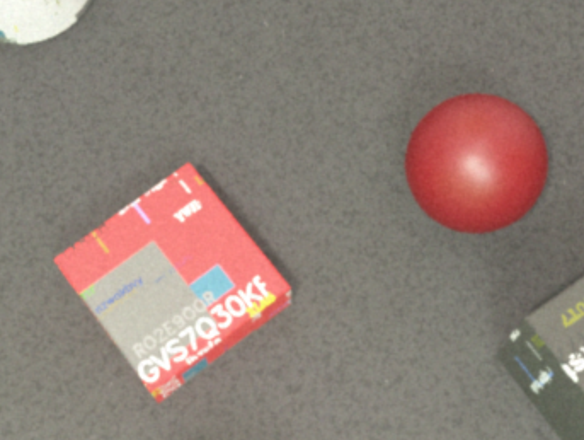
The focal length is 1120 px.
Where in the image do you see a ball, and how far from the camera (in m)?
(475,162), 0.504 m

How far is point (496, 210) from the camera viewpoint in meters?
0.514

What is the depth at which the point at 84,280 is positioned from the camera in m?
0.523

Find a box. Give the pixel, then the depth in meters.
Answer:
(174, 282), 0.523 meters

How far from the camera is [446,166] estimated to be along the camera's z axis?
50.9 centimetres

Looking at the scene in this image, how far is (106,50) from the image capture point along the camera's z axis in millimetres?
597

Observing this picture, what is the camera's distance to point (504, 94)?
1.923ft

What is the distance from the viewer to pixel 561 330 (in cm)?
46.9

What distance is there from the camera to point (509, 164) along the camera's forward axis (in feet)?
1.658
